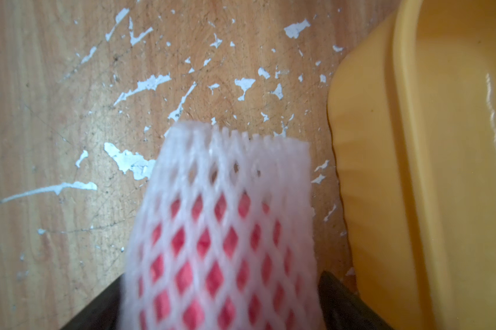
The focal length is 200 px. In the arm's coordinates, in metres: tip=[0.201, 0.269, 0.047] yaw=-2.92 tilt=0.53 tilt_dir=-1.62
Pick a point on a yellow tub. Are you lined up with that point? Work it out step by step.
Yellow tub: at (418, 234)
Going straight down, the gripper lands at: (219, 256)
Error right in the picture ≈ 0.074 m
Error up in the picture ≈ 0.026 m
Picture right, in the arm's axes = (cos(yaw), sin(yaw)) = (cos(-2.92), sin(-2.92)) = (-0.976, -0.220)
Picture up, in the arm's axes = (-sin(yaw), cos(yaw)) = (0.220, -0.976)
Move = error right × picture right + error up × picture up = 0.074 × (-0.976, -0.220) + 0.026 × (0.220, -0.976) = (-0.067, -0.042) m
New position = tip + move = (0.201, 0.269) + (-0.067, -0.042) = (0.134, 0.227) m
Length of the move = √((-0.067)² + (-0.042)²) = 0.079 m
Lined up (within 0.02 m)? 0.079 ≥ 0.02, so no
